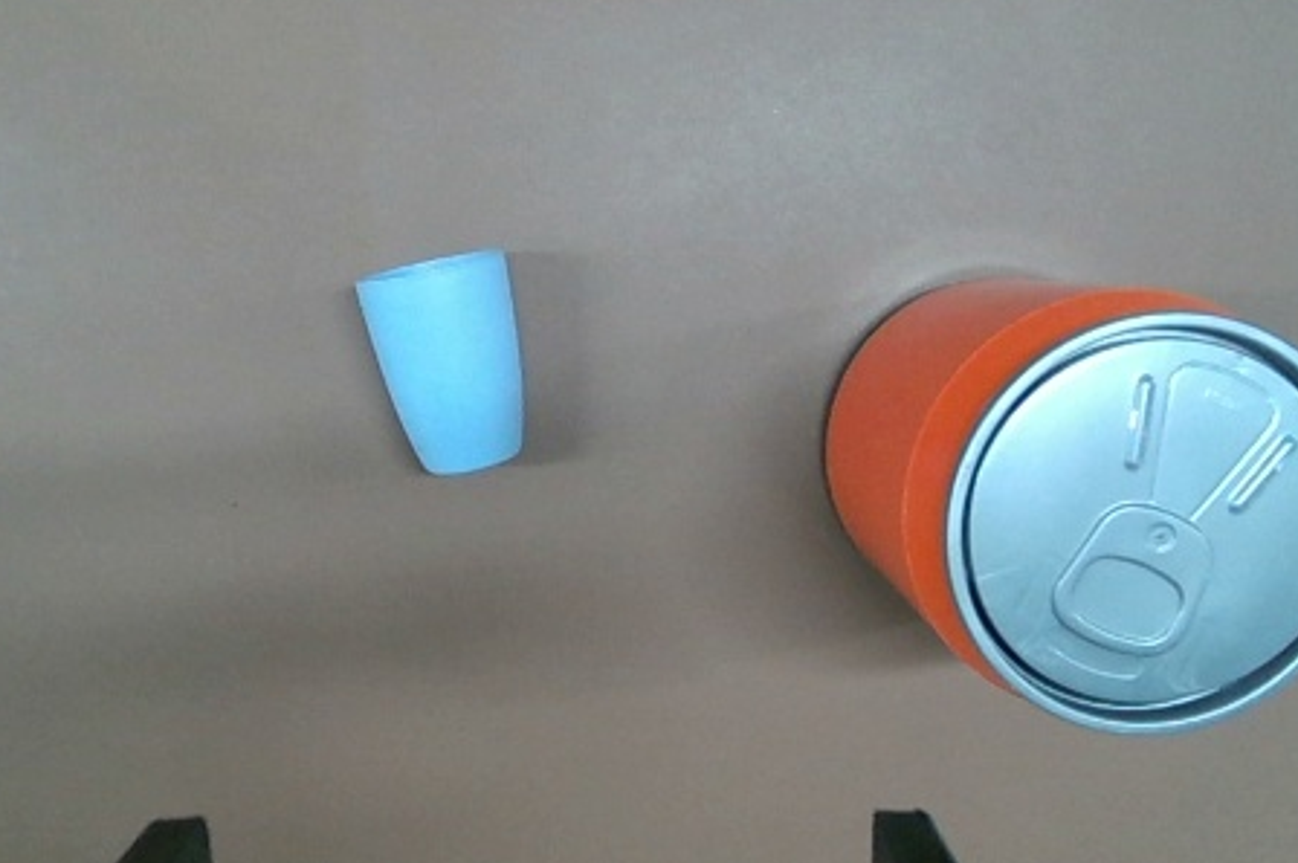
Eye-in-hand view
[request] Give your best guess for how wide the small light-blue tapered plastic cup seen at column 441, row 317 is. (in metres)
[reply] 0.069 m or so.
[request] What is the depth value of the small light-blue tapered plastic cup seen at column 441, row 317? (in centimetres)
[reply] The camera is 56.5 cm from the small light-blue tapered plastic cup seen at column 441, row 317.
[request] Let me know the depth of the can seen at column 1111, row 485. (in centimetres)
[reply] About 42.4 cm from the camera.
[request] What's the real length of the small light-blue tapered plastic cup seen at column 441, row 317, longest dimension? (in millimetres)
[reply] close to 111 mm
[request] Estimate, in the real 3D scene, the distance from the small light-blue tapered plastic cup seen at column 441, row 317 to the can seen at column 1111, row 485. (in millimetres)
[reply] Around 319 mm, point to point.
